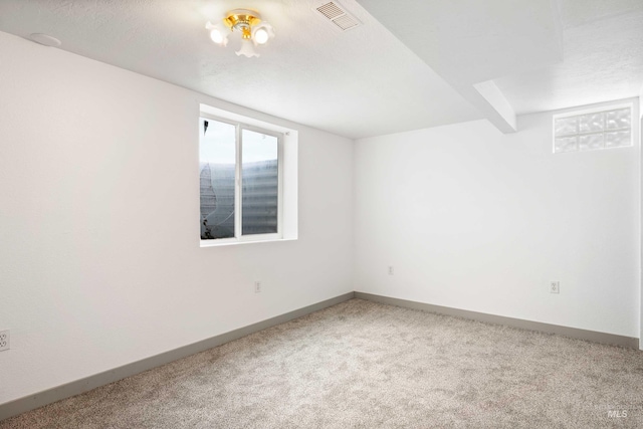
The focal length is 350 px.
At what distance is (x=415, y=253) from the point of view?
4695 millimetres

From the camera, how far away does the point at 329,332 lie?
12.2 feet

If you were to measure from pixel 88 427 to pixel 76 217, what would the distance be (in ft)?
4.39

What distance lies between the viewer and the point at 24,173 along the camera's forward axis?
7.33 feet

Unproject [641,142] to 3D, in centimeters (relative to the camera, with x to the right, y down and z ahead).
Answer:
(297, -67, 326)

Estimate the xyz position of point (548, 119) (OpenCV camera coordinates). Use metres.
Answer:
(2.43, -1.02, 3.77)

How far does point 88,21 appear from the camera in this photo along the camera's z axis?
2014mm

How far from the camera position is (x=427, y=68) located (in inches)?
104

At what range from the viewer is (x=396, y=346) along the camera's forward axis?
333 centimetres

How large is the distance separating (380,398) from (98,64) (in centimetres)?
309

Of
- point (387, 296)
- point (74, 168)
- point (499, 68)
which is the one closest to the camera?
point (499, 68)

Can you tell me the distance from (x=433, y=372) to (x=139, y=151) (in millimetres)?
2917

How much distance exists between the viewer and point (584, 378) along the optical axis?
8.75 ft

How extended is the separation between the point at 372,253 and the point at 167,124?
3.24 m

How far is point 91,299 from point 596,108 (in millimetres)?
4823

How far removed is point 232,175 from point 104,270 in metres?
1.60

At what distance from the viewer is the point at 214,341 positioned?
3303 mm

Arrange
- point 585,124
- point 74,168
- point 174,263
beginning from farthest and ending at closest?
point 585,124 → point 174,263 → point 74,168

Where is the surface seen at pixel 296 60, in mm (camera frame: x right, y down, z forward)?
(-175, -1092, 2496)

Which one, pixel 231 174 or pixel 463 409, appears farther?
pixel 231 174

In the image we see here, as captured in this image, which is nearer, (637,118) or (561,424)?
(561,424)

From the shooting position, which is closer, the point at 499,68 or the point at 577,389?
the point at 499,68

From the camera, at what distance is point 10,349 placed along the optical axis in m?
2.17
